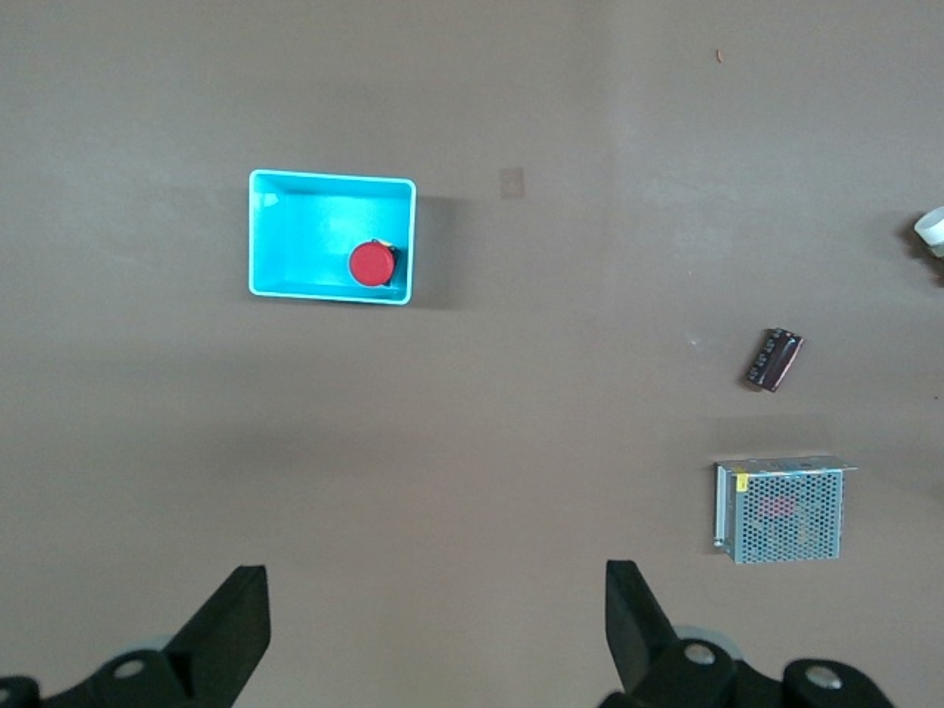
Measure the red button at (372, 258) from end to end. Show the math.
Actual size ≈ 3.8 cm
Opposite edges: (372, 241), (372, 285)
Apparent size = 285 - 241 = 44 px
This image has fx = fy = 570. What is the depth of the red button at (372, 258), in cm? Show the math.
Depth = focal length × actual size / apparent size = 570 × 3.8 / 44 = 49.2 cm
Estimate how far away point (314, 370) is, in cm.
58.7
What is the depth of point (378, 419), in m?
0.60
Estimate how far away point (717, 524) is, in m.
0.61
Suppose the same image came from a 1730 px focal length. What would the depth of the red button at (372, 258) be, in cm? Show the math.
Depth = focal length × actual size / apparent size = 1730 × 3.8 / 44 = 149.4 cm
